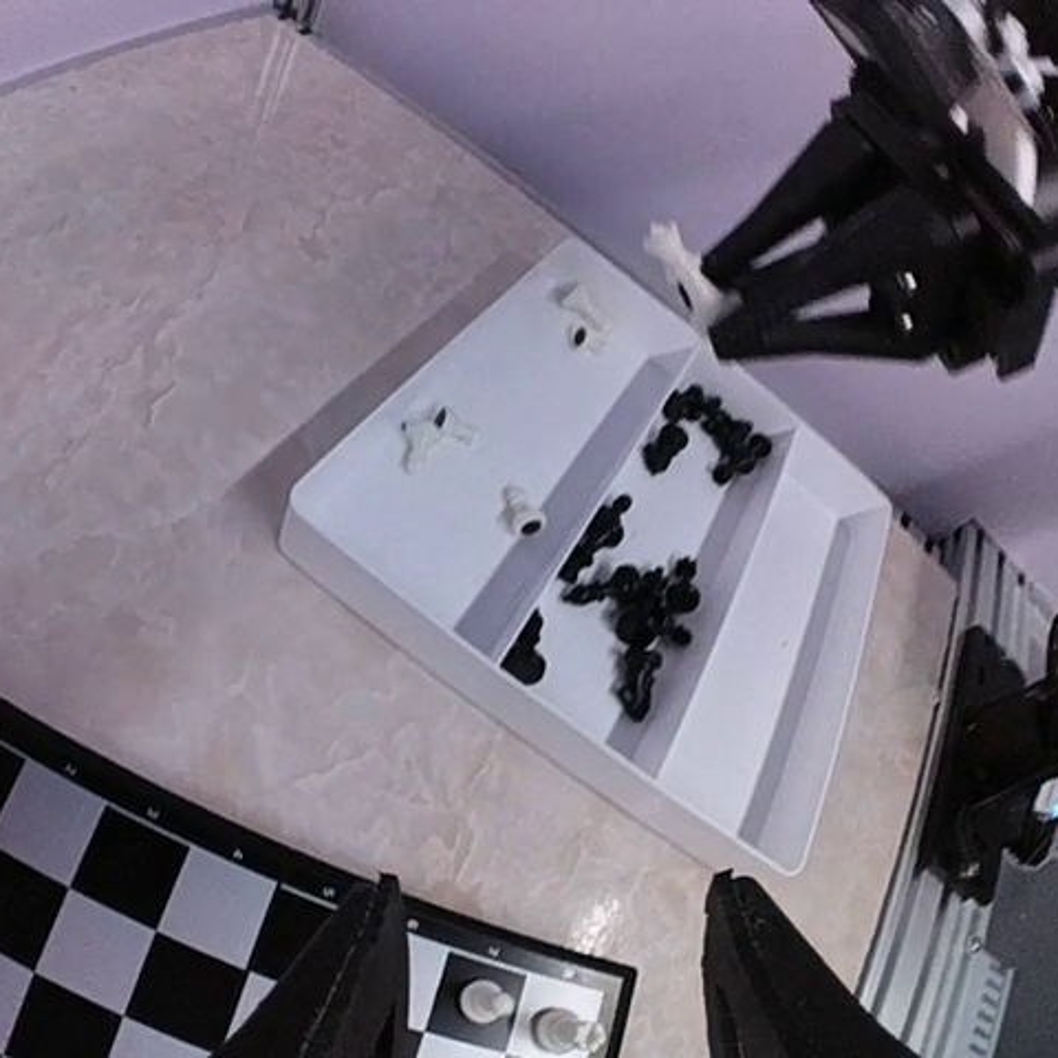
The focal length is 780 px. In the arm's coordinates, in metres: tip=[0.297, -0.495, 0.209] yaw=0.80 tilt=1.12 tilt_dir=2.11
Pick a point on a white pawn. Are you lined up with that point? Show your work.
White pawn: pixel (486, 1003)
Where the gripper would land if lowered straight down: (297, 956)
Offset right in the image ≈ 0.063 m
Offset up in the image ≈ -0.014 m
Image right, in the arm's axes = (cos(yaw), sin(yaw)) = (cos(0.80), sin(0.80)) = (0.697, 0.717)
Image up, in the arm's axes = (-sin(yaw), cos(yaw)) = (-0.717, 0.697)
Move = offset right * image right + offset up * image up = 0.063 * (0.697, 0.717) + (-0.014) * (-0.717, 0.697) = (0.054, 0.035) m
New position = tip + move = (0.297, -0.495) + (0.054, 0.035) = (0.351, -0.460) m
Distance to move = sqrt(0.054^2 + 0.035^2) = 0.064 m
Lined up (within 0.02 m)? 0.064 >= 0.02, so no
